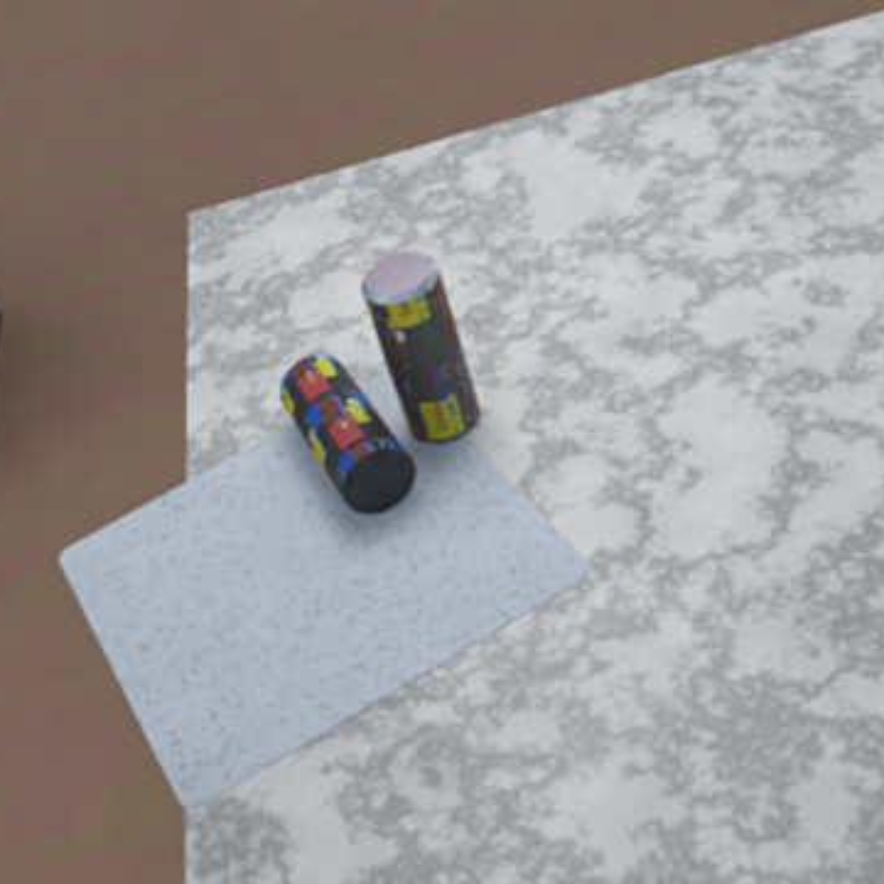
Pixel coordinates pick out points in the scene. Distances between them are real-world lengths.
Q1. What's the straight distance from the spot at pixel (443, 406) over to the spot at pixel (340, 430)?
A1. 73mm.

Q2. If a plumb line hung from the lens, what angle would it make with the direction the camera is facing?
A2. 49 degrees.

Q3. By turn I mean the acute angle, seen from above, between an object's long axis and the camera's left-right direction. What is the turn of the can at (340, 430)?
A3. 65 degrees.

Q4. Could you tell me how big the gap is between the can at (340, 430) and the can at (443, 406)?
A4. 16mm.

